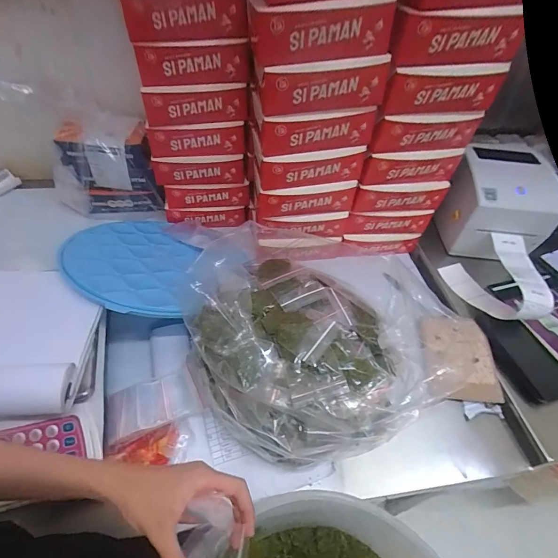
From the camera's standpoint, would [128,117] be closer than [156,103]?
No

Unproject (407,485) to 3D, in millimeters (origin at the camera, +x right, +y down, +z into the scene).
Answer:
(178, 287, 483)

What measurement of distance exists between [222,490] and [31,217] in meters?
0.90

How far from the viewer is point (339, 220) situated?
2.255 feet

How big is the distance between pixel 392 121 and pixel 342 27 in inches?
6.40

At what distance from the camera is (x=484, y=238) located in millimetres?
744

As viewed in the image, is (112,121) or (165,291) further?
(112,121)

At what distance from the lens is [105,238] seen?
0.64 meters

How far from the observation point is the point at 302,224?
68.2cm

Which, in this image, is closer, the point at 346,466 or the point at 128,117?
the point at 346,466

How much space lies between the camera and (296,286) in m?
0.49

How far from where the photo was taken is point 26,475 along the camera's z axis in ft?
0.93

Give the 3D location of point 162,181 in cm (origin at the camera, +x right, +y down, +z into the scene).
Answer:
(-24.3, -20.3, 71.1)

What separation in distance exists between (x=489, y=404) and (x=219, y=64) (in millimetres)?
714

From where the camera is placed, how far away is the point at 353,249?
2.483 ft

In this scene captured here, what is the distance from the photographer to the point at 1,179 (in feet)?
2.79

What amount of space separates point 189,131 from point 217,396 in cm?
47.3

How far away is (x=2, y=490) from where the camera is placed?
0.923ft

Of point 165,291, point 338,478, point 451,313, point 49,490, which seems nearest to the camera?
point 49,490

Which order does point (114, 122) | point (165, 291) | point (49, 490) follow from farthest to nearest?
1. point (114, 122)
2. point (165, 291)
3. point (49, 490)

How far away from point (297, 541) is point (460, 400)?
336mm

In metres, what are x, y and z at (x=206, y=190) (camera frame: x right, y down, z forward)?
(-0.155, -0.187, 0.725)

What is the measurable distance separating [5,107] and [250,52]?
501mm
